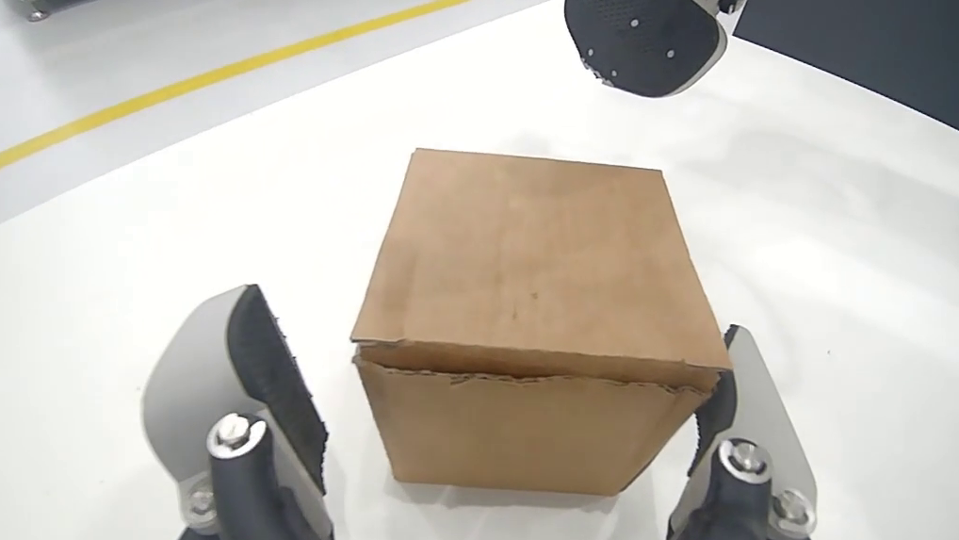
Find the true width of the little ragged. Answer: 79mm.
